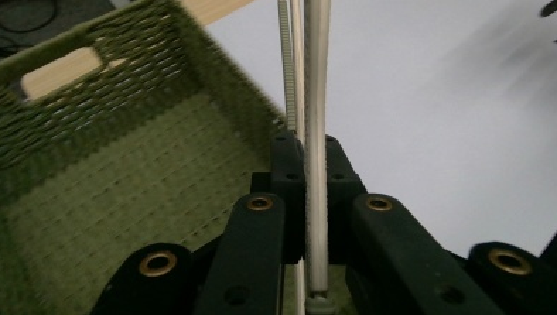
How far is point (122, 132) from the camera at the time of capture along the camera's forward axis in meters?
0.36

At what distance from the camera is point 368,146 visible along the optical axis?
371 mm

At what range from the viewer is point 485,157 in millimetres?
371

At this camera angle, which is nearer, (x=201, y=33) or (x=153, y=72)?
(x=201, y=33)

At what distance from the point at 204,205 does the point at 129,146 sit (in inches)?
4.56

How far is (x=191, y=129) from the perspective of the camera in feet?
1.21

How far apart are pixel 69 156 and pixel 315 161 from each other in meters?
0.36

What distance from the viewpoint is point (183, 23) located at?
31.1cm

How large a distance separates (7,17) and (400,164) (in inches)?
66.99

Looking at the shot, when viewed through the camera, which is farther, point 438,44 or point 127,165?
point 438,44

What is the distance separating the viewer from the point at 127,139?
358mm

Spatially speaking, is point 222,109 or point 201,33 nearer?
point 201,33

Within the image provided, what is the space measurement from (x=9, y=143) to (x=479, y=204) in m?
0.51

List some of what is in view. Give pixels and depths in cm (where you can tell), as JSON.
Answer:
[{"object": "hanger", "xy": [315, 95]}, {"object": "basket", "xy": [109, 180], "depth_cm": 33.5}]

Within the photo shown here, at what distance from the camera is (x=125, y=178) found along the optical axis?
0.34 metres

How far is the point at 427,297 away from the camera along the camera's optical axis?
0.163 feet

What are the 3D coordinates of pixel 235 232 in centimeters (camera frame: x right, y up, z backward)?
(-0.9, -1.6, -6.7)

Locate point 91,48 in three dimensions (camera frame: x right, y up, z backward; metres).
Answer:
(-0.181, 0.105, -0.298)
